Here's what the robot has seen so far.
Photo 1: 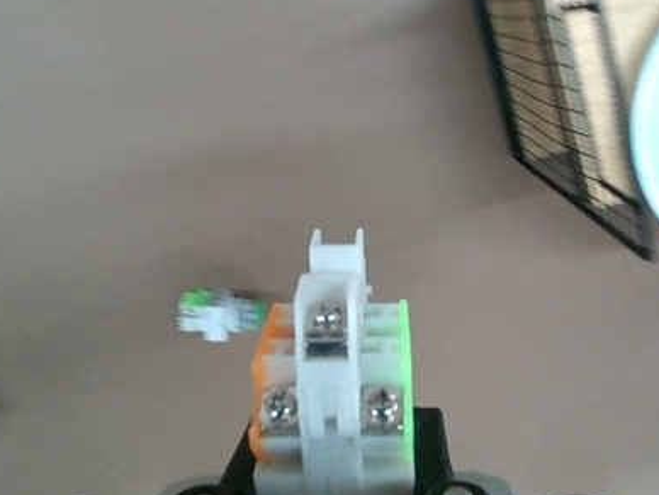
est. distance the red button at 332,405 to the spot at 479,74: 44.5 centimeters
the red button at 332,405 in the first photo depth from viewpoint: 11.8 centimeters
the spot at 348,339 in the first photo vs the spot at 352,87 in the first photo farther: the spot at 352,87 in the first photo
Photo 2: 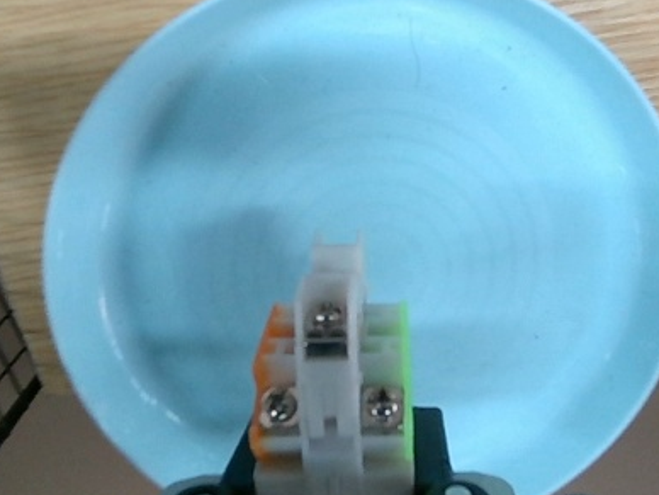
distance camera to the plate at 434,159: 19.7 centimeters
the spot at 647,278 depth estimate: 20.4 centimeters
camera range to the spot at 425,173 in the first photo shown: 54.2 centimeters
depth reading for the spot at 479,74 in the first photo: 51.3 centimeters
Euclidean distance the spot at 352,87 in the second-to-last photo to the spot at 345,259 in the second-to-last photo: 40.5 centimeters
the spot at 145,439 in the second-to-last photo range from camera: 62.9 centimeters
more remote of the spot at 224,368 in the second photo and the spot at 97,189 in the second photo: the spot at 224,368 in the second photo
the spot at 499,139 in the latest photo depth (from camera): 19.4 centimeters
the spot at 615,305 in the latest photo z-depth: 21.3 centimeters
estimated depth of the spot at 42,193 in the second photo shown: 20.5 centimeters
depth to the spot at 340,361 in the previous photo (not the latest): 11.6 centimeters
